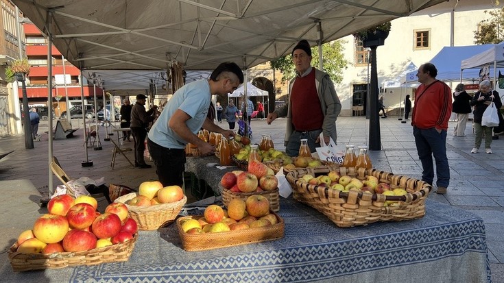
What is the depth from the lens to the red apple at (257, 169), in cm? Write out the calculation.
Edge pixels: (248, 163), (266, 174)
Real size parallel to the image plane ≈ 13.2 cm
Size in pixels = √((266 − 248)² + (174 − 163)²) = 21 px
Focal length ≈ 350 px
Distance from the camera = focal length × real size ÷ size in pixels = 350 × 13.2 ÷ 21 = 220.0 cm
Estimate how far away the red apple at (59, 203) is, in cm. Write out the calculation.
Edge pixels: (47, 203), (74, 203)
Real size parallel to the image plane ≈ 13.0 cm
Size in pixels = 74 − 47 = 27 px
Distance from the camera = focal length × real size ÷ size in pixels = 350 × 13.0 ÷ 27 = 168.5 cm
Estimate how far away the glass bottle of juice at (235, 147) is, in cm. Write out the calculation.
Edge pixels: (233, 138), (233, 155)
Real size parallel to the image plane ≈ 18.0 cm
Size in pixels = 155 − 138 = 17 px
Distance from the camera = focal length × real size ÷ size in pixels = 350 × 18.0 ÷ 17 = 370.6 cm
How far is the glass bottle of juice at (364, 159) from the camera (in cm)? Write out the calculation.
Edge pixels: (364, 146), (364, 168)
Real size parallel to the image plane ≈ 15.3 cm
Size in pixels = 168 − 146 = 22 px
Distance from the camera = focal length × real size ÷ size in pixels = 350 × 15.3 ÷ 22 = 243.4 cm
